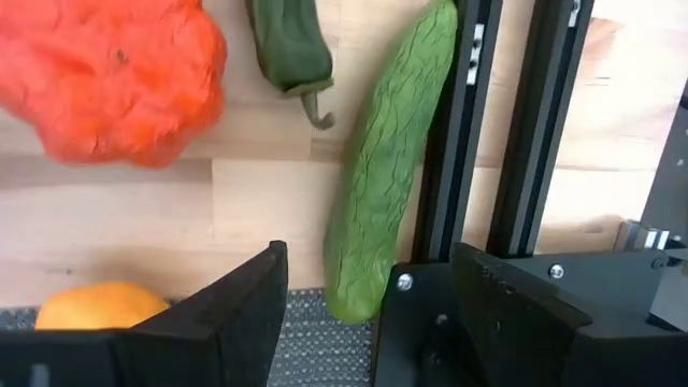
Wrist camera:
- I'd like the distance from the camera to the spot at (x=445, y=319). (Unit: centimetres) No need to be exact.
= 20
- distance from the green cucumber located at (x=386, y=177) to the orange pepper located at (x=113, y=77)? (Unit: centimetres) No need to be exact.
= 12
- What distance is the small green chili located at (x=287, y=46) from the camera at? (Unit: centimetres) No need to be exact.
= 14
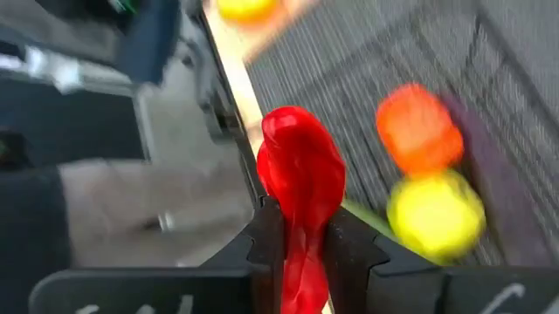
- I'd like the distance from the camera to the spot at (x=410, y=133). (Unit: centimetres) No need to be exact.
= 23
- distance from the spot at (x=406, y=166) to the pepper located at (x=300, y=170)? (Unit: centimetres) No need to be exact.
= 19
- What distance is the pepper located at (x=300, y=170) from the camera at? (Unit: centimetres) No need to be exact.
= 9
